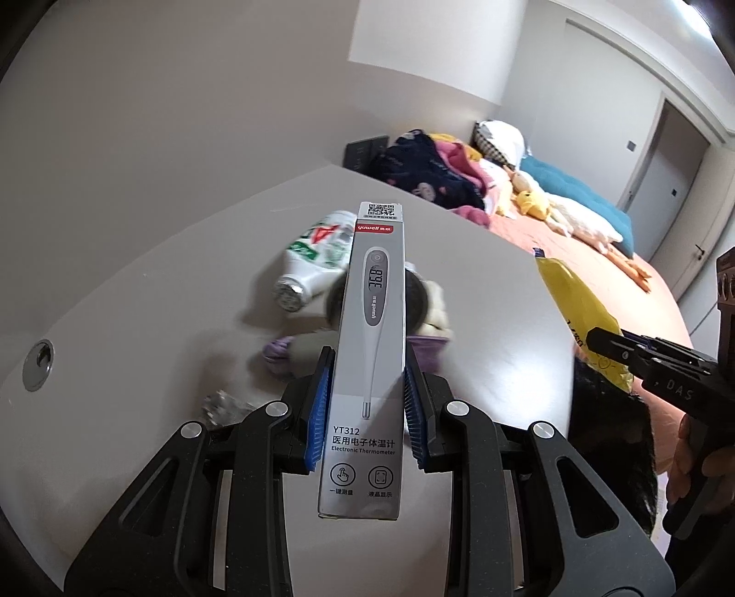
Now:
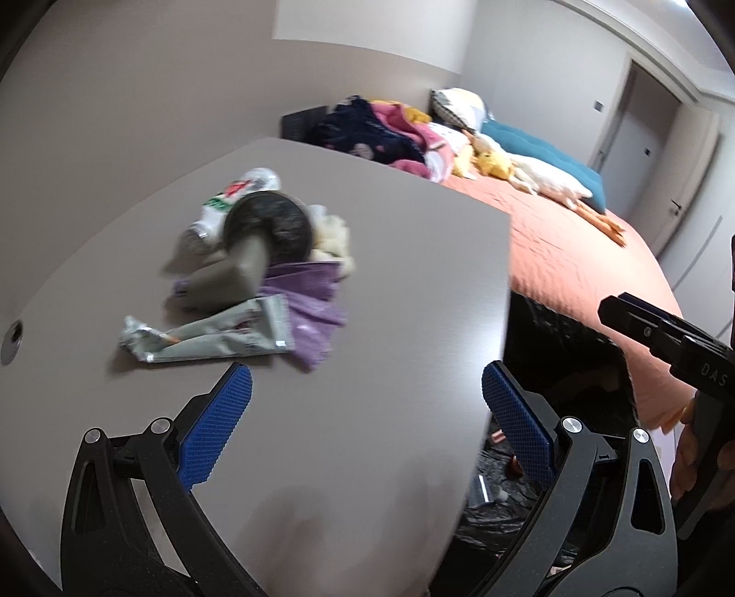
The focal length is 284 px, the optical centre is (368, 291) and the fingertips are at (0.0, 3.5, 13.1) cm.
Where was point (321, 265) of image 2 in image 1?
[430, 341]
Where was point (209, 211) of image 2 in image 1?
[298, 259]
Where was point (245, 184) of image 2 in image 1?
[332, 230]
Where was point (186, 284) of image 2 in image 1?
[284, 350]
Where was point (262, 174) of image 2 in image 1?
[349, 220]
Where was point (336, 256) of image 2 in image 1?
[439, 330]
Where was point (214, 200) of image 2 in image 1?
[299, 245]
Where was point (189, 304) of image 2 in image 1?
[286, 371]
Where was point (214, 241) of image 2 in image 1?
[307, 297]
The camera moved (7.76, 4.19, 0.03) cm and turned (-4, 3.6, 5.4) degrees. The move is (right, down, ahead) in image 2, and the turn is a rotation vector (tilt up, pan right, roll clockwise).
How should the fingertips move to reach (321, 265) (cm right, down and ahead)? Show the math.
In image 1: (430, 341)
Lens distortion: small
Corrected for the turn = (430, 341) rotated by (4, -3.6, -5.4) degrees = (414, 315)
Disparity in x = 414 - 321 = 93 px
Pixels from centre = 414 - 368 = 46 px
Depth = (focal length * move right - pixels from centre * move ahead) / disparity = (284 * 7.76 - 46 * 0.03) / 93 = (2203.84 - 1.38) / 93 = 2202.46 / 93 = 23.7 cm
Right of the camera = (x - centre x) * depth / focal length = (321 - 368) * 23.7 / 284 = -3.9 cm
Down from the camera = (y - centre y) * depth / focal length = (265 - 291) * 23.7 / 284 = -2.2 cm
Offset = (right, down, depth) - fingertips = (-3.9, -2.2, 23.7) - (0.0, 3.5, 13.1) = (-3.9, -5.7, 10.6) cm
Between the fingers? no
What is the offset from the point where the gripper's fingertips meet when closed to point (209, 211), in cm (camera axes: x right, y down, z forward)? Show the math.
In image 1: (298, 259)
Lens distortion: too large to triangulate
Depth ≈ 24.7 cm
Right of the camera ≈ -16.2 cm
Down from the camera ≈ -8.2 cm
Offset = (right, down, depth) - fingertips = (-16.2, -8.2, 24.7) - (0.0, 3.5, 13.1) = (-16.2, -11.7, 11.6) cm
Between the fingers? no
